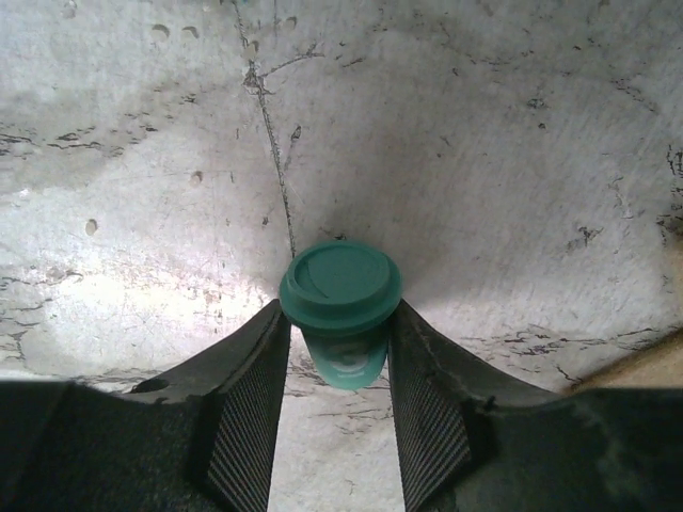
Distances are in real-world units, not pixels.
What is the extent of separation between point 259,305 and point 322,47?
88mm

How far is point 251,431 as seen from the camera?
89 mm

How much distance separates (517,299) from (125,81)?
14.4 centimetres

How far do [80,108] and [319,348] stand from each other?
0.325ft

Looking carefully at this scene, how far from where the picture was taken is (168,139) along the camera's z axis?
0.123 m

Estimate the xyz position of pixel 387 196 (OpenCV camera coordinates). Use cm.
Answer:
(1.4, -1.9, 13.3)

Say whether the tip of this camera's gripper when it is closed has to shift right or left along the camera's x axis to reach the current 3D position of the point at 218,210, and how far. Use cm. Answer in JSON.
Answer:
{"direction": "left", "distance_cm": 3.5}

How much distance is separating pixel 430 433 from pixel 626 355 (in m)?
0.132

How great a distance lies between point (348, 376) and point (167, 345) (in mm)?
72

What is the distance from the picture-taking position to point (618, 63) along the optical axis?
115mm

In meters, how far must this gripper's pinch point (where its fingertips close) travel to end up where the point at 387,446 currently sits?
0.083

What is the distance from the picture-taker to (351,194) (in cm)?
13.3

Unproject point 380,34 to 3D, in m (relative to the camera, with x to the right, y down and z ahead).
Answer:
(0.010, -0.060, 0.111)

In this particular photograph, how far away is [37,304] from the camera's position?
0.150 meters

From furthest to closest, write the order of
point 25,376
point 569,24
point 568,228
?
1. point 25,376
2. point 568,228
3. point 569,24

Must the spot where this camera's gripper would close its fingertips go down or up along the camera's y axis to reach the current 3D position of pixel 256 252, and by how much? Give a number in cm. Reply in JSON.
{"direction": "up", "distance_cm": 2.0}

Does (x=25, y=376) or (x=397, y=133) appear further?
(x=25, y=376)

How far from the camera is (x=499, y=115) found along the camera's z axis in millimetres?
122

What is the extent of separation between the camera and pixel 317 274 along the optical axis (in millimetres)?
127

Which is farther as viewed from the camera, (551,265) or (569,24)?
(551,265)

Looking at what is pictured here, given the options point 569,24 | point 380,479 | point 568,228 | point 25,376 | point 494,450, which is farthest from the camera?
point 380,479

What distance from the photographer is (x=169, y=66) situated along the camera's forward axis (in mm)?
114

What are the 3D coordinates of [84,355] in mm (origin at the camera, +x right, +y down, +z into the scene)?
(-101, 38, 162)

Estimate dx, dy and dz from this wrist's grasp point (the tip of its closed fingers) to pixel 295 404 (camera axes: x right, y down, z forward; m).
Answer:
(-0.015, 0.044, 0.027)

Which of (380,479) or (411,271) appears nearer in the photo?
(411,271)

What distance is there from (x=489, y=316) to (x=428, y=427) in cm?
8.8

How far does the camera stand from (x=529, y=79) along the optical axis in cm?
11.7
